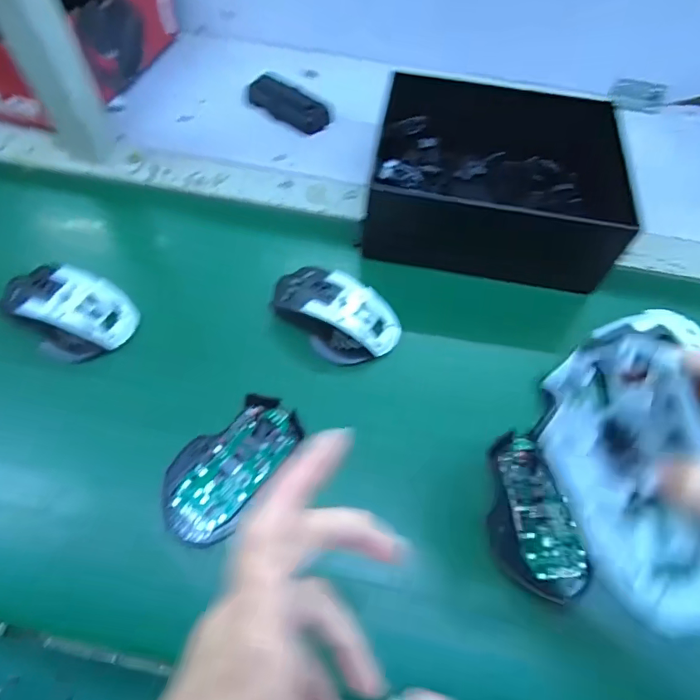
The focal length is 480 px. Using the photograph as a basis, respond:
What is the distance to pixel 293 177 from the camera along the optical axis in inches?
20.44

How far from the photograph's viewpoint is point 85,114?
469mm

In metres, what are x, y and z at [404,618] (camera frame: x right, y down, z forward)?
(0.052, 0.257, 0.458)

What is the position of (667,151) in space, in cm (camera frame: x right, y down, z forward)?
(40.6, -25.4, 61.2)

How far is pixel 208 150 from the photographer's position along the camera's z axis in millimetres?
541

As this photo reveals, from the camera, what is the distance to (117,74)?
54.8cm

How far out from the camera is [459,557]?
18.45 inches

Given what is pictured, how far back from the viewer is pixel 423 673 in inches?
17.22

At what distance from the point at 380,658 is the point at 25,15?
0.628 m

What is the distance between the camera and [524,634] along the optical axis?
1.401ft

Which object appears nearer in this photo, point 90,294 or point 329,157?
point 90,294

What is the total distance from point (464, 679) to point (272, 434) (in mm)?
290

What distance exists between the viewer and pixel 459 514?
47.9 cm

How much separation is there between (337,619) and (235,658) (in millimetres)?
69

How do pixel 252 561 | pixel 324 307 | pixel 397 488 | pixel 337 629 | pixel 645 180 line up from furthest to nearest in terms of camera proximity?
1. pixel 645 180
2. pixel 397 488
3. pixel 324 307
4. pixel 337 629
5. pixel 252 561

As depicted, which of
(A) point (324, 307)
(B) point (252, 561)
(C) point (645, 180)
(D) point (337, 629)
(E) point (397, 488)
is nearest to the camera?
(B) point (252, 561)

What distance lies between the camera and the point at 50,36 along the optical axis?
0.410m

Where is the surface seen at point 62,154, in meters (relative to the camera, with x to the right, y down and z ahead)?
(-0.304, -0.207, 0.506)

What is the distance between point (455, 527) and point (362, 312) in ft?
0.789

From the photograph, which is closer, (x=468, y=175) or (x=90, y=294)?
(x=90, y=294)

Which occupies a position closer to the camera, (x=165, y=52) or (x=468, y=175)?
(x=468, y=175)

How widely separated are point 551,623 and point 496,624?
0.048 metres

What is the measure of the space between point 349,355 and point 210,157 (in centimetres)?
29.9
